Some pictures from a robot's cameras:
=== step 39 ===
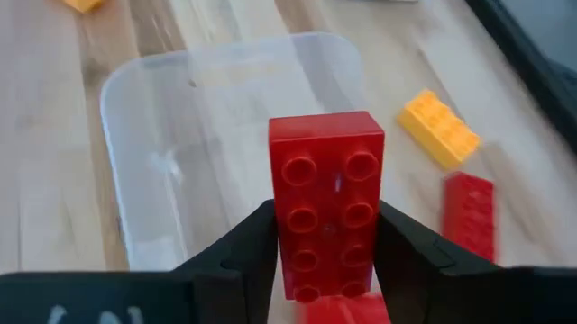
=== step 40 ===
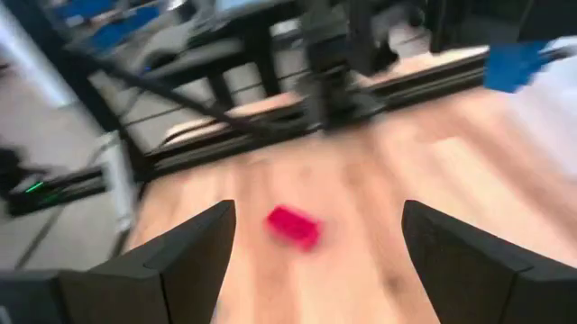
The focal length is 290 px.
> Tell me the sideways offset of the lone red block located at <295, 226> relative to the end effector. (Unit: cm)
Left 0.8 centimeters.
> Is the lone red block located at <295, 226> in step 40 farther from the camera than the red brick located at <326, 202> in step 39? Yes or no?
Yes.
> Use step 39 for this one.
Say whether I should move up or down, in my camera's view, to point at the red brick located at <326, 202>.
Up.
